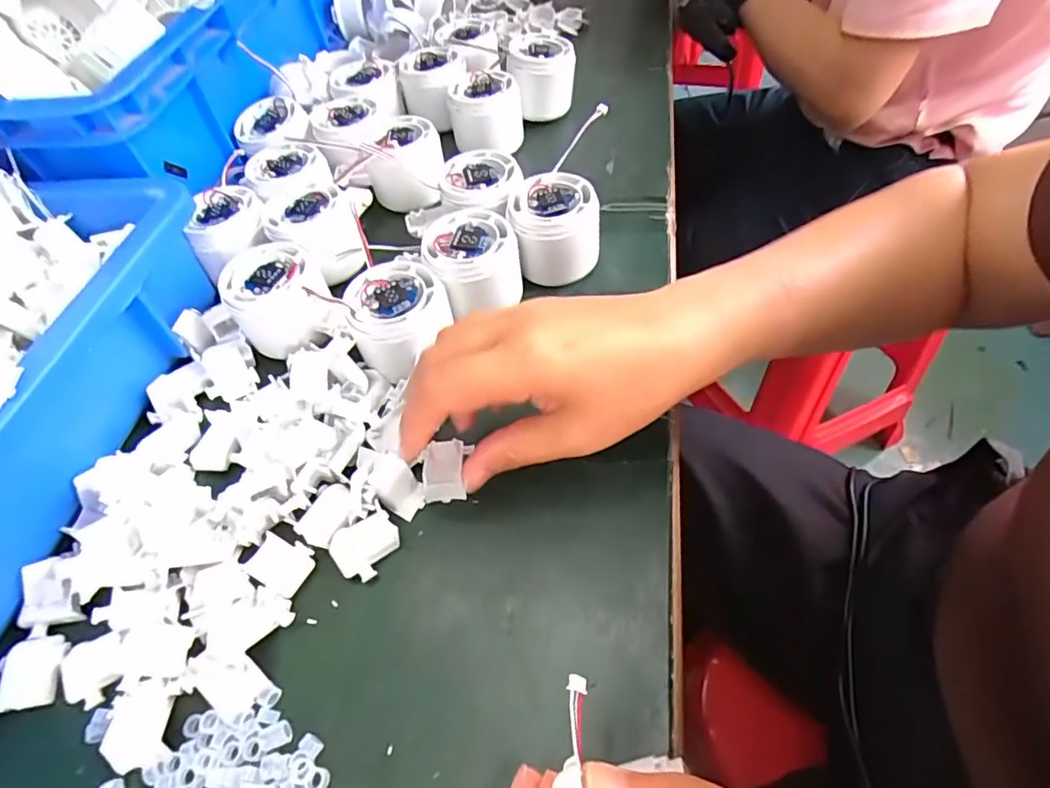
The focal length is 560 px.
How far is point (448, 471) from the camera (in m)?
0.292
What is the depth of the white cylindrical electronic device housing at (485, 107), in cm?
46.7
